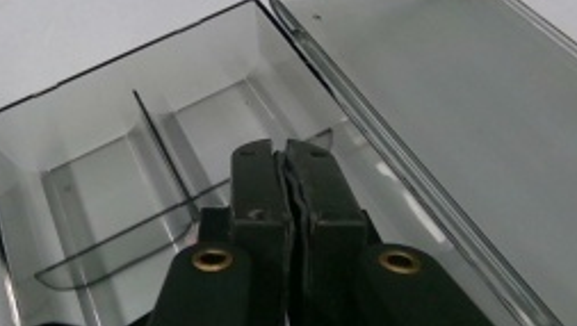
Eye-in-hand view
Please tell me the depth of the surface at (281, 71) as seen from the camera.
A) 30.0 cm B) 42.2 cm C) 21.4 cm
C
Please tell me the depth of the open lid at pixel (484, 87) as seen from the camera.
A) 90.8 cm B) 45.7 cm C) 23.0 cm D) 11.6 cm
C
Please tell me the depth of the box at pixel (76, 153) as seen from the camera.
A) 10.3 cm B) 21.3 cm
B
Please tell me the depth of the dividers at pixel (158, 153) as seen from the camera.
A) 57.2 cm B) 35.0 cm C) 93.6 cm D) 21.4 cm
D
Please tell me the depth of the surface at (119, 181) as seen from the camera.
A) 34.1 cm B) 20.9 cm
B
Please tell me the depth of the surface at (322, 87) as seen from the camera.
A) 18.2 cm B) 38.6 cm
A
